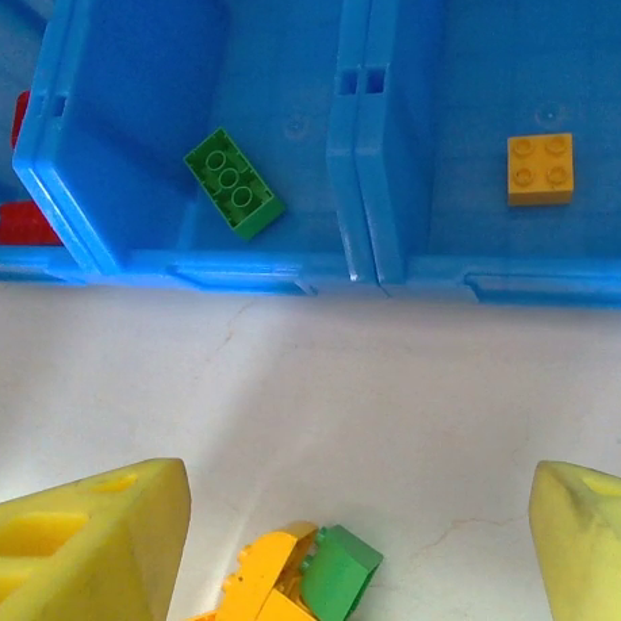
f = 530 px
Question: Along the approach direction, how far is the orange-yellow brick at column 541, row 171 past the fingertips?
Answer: 0.201 metres forward.

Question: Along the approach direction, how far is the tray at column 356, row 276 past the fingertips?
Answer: 0.152 metres forward.

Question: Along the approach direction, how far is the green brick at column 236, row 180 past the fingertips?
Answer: 0.241 metres forward.

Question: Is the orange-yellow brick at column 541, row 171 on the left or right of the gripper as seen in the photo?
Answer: Confirmed: right.

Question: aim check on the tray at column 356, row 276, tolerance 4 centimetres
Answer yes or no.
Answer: yes

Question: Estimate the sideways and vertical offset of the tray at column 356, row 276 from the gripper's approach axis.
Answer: Move 0.001 metres to the left and 0.029 metres down.

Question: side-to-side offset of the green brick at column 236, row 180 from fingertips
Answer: About 0.073 metres to the left.

